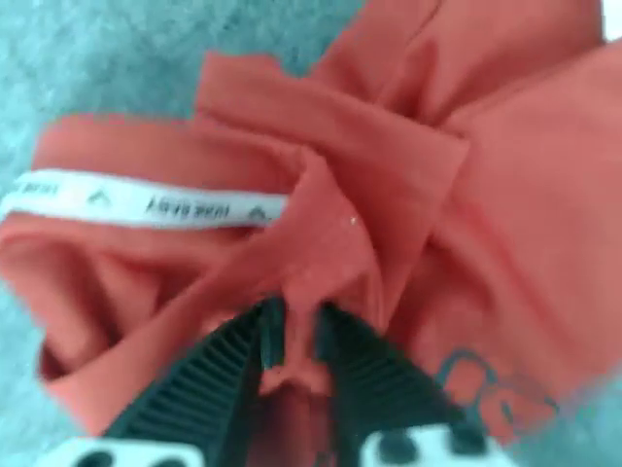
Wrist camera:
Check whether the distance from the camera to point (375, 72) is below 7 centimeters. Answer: No
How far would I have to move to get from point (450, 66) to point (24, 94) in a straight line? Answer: Around 13.8 centimeters
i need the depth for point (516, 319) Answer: Around 14.3 centimeters
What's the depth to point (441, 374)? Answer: Around 14.6 centimeters
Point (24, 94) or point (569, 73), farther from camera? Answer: Point (24, 94)
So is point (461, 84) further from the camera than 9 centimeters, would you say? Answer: Yes
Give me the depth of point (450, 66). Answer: Around 13.0 centimeters
